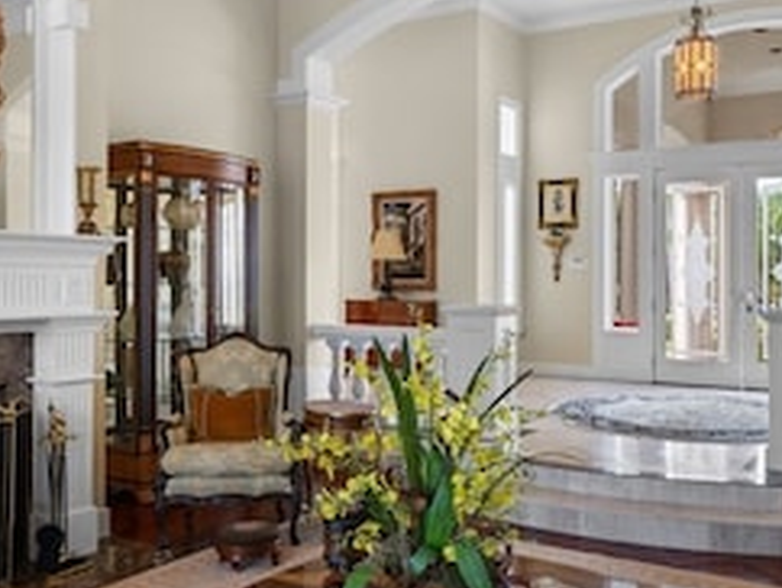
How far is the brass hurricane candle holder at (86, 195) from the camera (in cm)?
449.2
